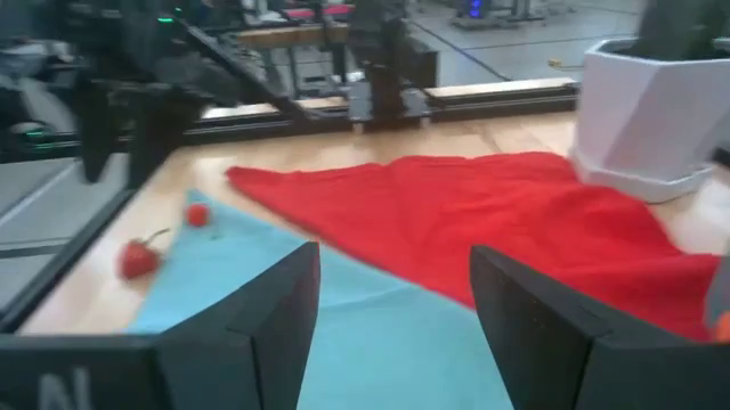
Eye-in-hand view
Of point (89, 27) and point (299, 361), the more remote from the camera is point (89, 27).
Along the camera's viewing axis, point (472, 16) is 206.6 inches out.
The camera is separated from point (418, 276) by 12.1 inches.
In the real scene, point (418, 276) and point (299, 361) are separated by 9.2 inches, point to point.
